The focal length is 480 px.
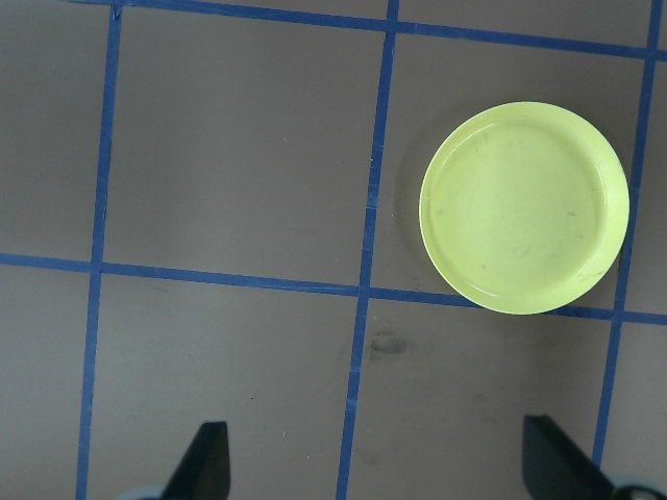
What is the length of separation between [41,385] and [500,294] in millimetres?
431

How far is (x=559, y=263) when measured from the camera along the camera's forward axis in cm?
43.9

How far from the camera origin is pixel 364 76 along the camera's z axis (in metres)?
0.429

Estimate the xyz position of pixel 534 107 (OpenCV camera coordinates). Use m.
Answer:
(0.170, -0.123, 0.417)

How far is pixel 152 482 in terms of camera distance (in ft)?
1.486

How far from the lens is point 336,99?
430 mm

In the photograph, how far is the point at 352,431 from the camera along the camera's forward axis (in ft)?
1.483

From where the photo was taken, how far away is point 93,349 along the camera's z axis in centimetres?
44.3

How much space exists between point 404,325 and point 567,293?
0.149m

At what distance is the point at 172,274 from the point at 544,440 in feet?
1.221

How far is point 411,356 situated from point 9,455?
1.271 feet

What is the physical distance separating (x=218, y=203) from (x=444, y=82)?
230 mm

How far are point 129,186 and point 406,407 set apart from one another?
325 mm

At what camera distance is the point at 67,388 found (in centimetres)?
44.5

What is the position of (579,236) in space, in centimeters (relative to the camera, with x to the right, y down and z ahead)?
(22.0, -1.1, 43.7)

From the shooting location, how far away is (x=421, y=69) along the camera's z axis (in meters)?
0.429

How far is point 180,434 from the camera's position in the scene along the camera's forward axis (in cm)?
45.0

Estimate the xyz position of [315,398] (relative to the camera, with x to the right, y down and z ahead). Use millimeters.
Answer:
(-21, 139, 449)
